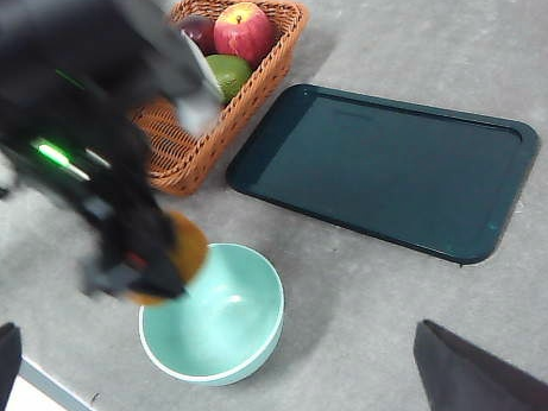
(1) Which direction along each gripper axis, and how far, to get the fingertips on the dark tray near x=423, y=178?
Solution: Right: 7.5 inches, down: 3.2 inches, forward: 14.6 inches.
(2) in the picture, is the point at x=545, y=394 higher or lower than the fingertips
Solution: Lower.
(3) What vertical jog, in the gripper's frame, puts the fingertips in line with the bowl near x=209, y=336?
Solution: Down: 7.8 inches.
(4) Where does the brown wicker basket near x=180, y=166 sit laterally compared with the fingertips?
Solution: Left: 1.4 inches.
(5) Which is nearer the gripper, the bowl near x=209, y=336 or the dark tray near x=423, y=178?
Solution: The bowl.
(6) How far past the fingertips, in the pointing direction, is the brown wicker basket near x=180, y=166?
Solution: 15.6 inches.
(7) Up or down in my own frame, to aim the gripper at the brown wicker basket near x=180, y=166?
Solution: Down.
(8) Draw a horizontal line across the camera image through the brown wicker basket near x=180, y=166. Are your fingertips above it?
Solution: No.
